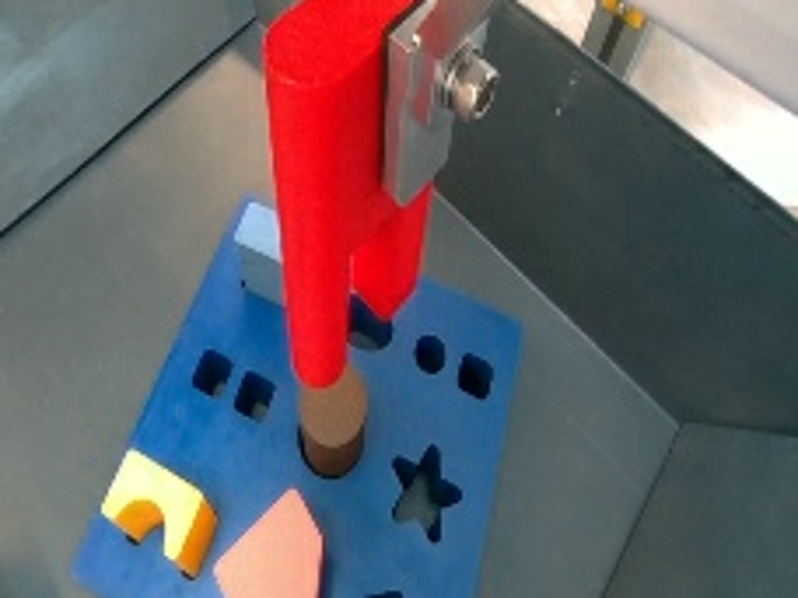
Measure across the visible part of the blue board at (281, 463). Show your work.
True span ≈ 23.0 cm
Edge pixels: (141, 414), (485, 535)
Span in pixels = sqrt((485 - 141)^2 + (535 - 414)^2) = 365 px
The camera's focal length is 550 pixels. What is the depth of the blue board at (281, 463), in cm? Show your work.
Distance from the camera = focal length * true span / span in pixels = 550 * 23.0 / 365 = 34.7 cm
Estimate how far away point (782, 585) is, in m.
0.311
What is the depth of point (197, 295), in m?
0.400
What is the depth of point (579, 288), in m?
0.441
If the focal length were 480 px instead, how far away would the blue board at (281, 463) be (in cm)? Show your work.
Distance from the camera = focal length * true span / span in pixels = 480 * 23.0 / 365 = 30.2 cm
